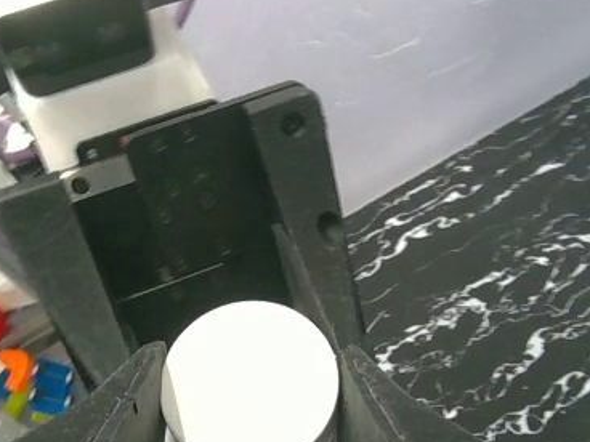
From the camera, how far is the surface at [135, 144]?
Answer: 192 mm
If I'm looking through this camera, how far away is the surface at [93, 404]?
Answer: 100 mm
Depth reading at the surface at [529, 167]?
Answer: 749 mm
Checking: how far is the surface at [563, 285] from the surface at [93, 404]?
Answer: 589 mm
What is the distance between the camera and the surface at [563, 285]?
Answer: 612 mm
Which has more distance from the camera: the surface at [422, 332] or the surface at [159, 361]?
Answer: the surface at [422, 332]
the camera and the surface at [557, 341] more than 1000 mm apart? (Y/N)
Answer: N
Next, the distance between the surface at [557, 341] and the surface at [159, 361].
Answer: 520 mm
